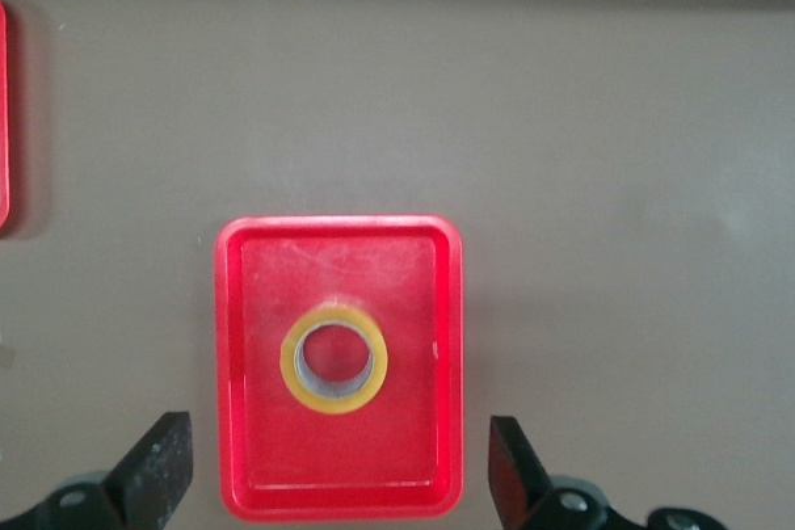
(1) I need to center on the tape near 329,398. Shift left or right? Use a full sentence.
Solution: To center on the tape near 329,398, the arm must translate left.
(2) how far do the fingers have to go forward to get to the tape near 329,398
In centimeters, please. Round it. Use a full sentence.
Solution: Ignoring sideways offset, the tape near 329,398 is ahead of the fingertips along the tool axis by 36 centimeters.
